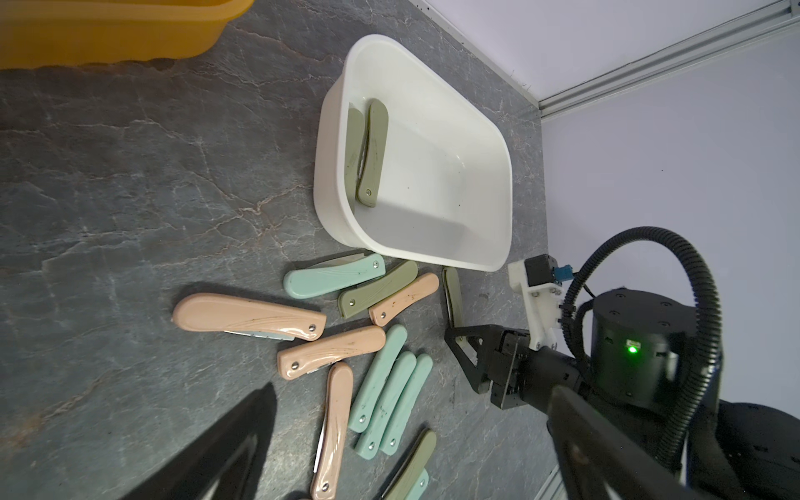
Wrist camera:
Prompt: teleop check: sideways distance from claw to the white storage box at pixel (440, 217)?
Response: Right 1.9 in

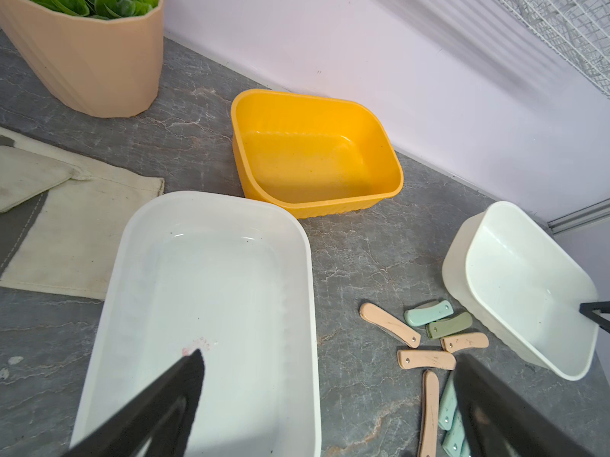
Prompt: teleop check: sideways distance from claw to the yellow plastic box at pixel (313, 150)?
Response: Left 0.4 in

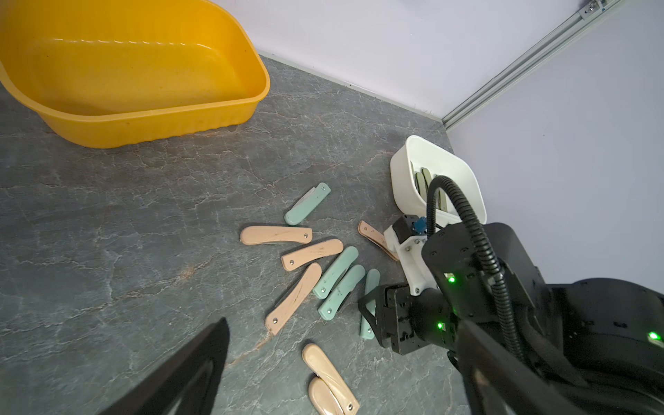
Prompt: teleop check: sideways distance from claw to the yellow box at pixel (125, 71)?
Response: Left 10.5 in

